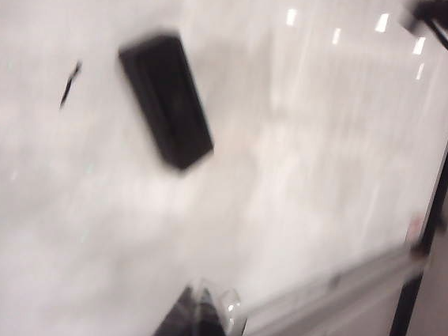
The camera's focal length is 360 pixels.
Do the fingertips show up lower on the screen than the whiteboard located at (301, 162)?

Yes

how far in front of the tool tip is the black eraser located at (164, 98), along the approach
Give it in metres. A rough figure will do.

0.24 m

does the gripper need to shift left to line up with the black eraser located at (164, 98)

Yes

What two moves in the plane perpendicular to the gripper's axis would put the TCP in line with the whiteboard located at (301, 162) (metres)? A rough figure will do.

Right 0.11 m, down 0.19 m

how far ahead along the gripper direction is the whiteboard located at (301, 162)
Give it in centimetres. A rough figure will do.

39 cm

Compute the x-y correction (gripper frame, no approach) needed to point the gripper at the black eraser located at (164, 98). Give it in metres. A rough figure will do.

Left 0.05 m, down 0.03 m

